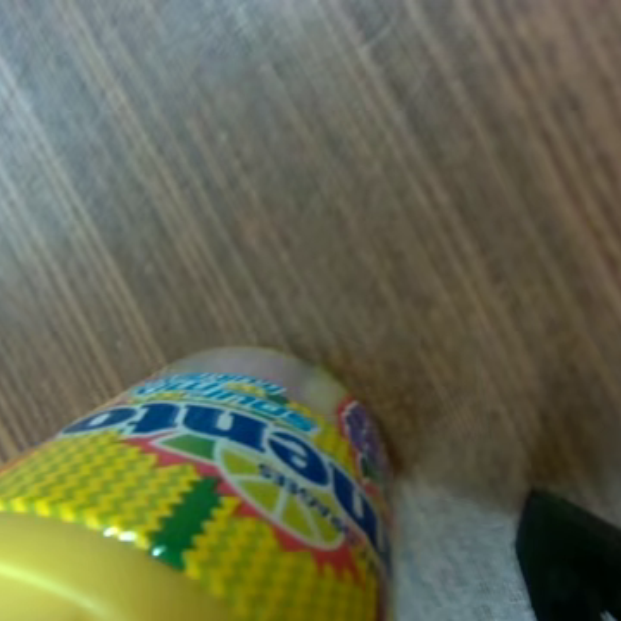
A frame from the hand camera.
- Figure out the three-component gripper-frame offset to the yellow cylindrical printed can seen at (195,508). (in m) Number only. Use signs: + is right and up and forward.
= [-0.006, 0.026, -0.025]
